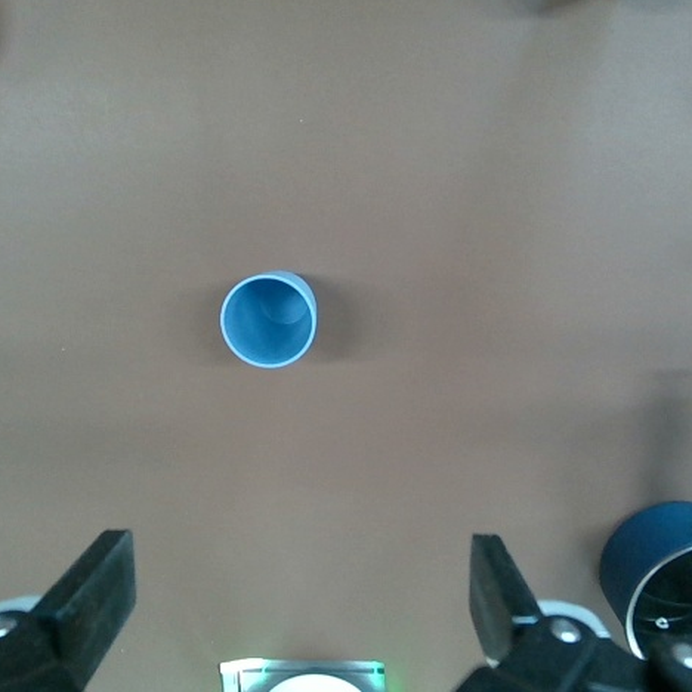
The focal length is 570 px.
Distance the end effector must still advance to draw even with the cup at 269,320? [inches] Just the number. 16.6
Checking alignment with the cup at 269,320: does the arm go left or right? left
For pointing straight at the cup at 269,320, is the needed shift up or down in the camera frame? up
